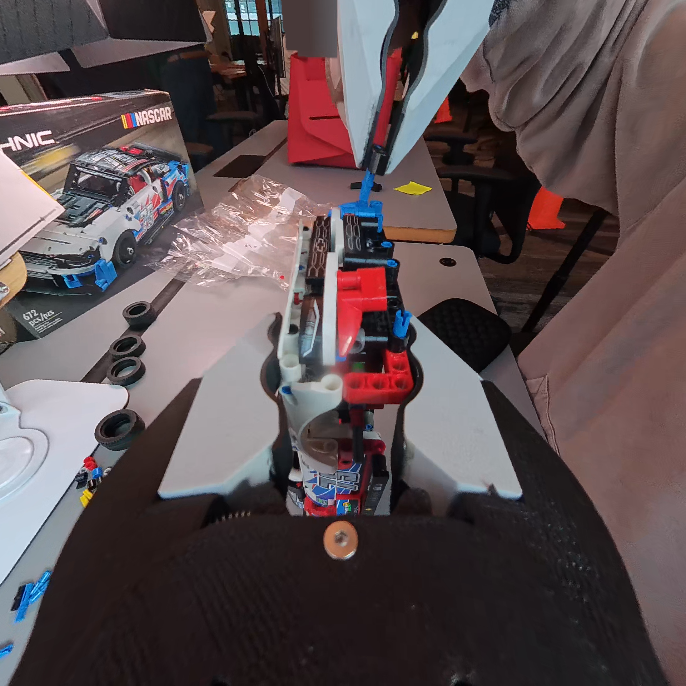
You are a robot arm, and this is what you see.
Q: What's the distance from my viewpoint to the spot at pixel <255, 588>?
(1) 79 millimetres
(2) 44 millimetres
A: (2) 44 millimetres
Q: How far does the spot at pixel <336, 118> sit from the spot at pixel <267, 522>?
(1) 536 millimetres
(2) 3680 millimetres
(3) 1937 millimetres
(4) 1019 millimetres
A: (4) 1019 millimetres
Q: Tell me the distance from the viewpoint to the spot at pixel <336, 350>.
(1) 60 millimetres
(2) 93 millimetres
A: (2) 93 millimetres
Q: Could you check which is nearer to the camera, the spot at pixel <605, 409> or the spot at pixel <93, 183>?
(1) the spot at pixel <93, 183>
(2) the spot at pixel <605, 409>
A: (2) the spot at pixel <605, 409>
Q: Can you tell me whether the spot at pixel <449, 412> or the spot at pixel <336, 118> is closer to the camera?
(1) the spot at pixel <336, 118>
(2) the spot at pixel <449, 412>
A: (2) the spot at pixel <449, 412>
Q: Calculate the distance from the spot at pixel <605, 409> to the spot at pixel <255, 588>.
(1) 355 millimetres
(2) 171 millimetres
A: (1) 355 millimetres
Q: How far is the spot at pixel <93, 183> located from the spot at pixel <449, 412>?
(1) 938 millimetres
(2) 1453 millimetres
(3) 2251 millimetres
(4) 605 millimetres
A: (4) 605 millimetres
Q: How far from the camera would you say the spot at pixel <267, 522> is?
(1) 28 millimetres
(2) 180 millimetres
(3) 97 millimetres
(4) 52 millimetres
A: (4) 52 millimetres
